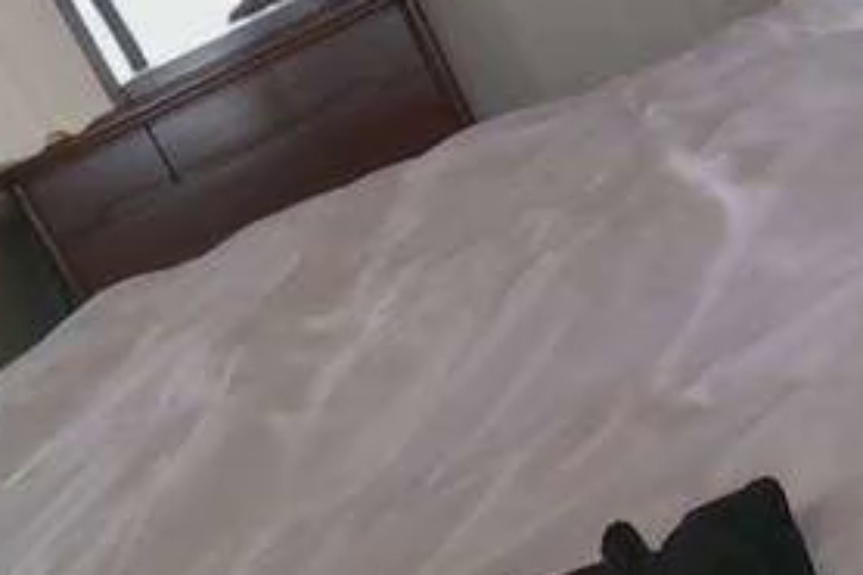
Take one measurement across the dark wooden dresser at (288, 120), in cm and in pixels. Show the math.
Physical size ≈ 113.3 cm
Edges: (41, 237), (440, 49)
Size in pixels = √((440 − 41)² + (237 − 49)²) = 441 px
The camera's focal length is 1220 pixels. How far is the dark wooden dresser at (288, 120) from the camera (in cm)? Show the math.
Distance = focal length × physical size / size in pixels = 1220 × 113.3 / 441 = 313.4 cm
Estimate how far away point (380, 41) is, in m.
3.046
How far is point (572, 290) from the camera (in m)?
0.713
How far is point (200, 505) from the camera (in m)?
0.653
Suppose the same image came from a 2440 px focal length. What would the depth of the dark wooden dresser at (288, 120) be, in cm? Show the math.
Distance = focal length × physical size / size in pixels = 2440 × 113.3 / 441 = 626.9 cm
